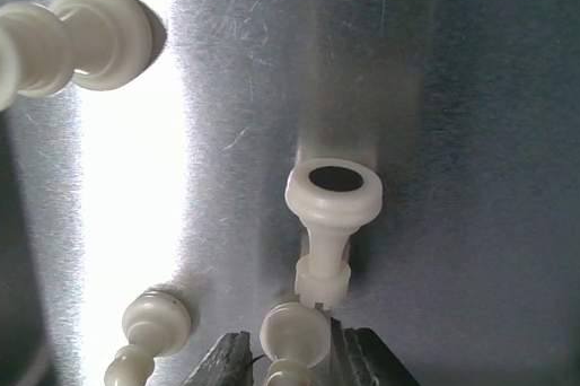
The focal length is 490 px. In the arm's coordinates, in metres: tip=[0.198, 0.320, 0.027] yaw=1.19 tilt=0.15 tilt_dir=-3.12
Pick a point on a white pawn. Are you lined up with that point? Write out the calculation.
White pawn: at (157, 323)
Where the gripper would land: (301, 349)
Gap right in the image: about -0.033 m
Gap up in the image: about 0.000 m
Image right, in the arm's axes = (cos(yaw), sin(yaw)) = (cos(1.19), sin(1.19)) = (0.372, 0.928)
Image up, in the arm's axes = (-sin(yaw), cos(yaw)) = (-0.928, 0.372)
Move = gap right * image right + gap up * image up = -0.033 * (0.372, 0.928) + 0.000 * (-0.928, 0.372) = (-0.012, -0.031) m
Goal = tip + move = (0.198, 0.320) + (-0.012, -0.031) = (0.186, 0.289) m
Distance to move = sqrt((-0.012)^2 + (-0.031)^2) = 0.033 m
Lined up (within 0.02 m)? 0.033 >= 0.02, so no
